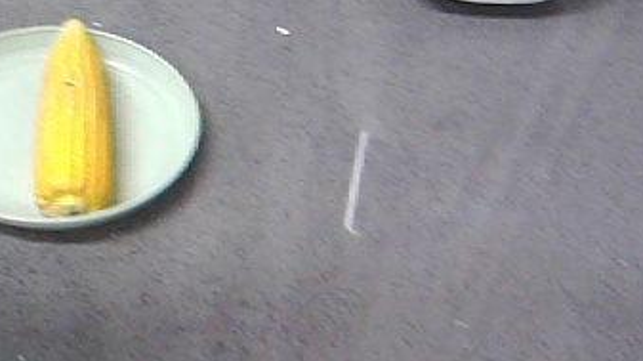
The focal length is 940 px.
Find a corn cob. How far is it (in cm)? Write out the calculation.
Location: (75, 167)
Edges: (39, 117), (109, 117)
Span in pixels = 109 - 39 = 70 px
Actual span ≈ 4.7 cm
Depth = focal length × actual span / span in pixels = 940 × 4.7 / 70 = 63.1 cm
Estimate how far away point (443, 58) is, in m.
0.796
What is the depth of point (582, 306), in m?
0.647
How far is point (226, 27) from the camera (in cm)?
78.5
